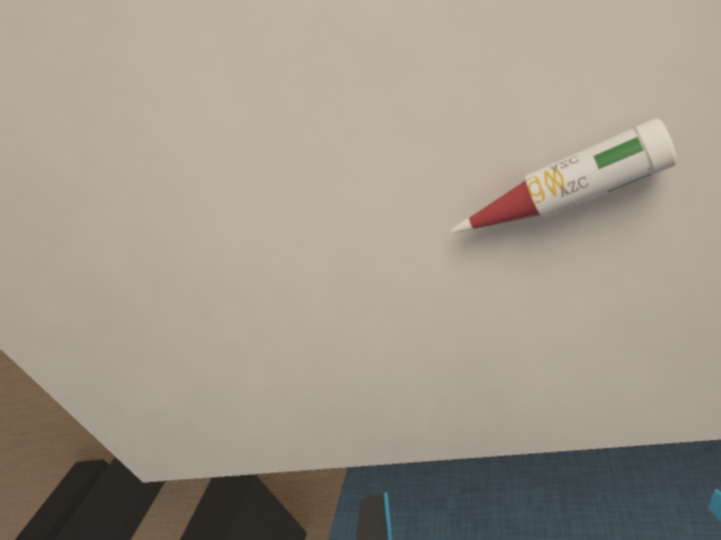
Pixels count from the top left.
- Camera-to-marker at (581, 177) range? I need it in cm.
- About 17.4 cm
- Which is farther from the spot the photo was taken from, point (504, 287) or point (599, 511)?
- Point (599, 511)
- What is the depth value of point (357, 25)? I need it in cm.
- About 17.8 cm
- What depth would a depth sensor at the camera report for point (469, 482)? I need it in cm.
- About 66.8 cm
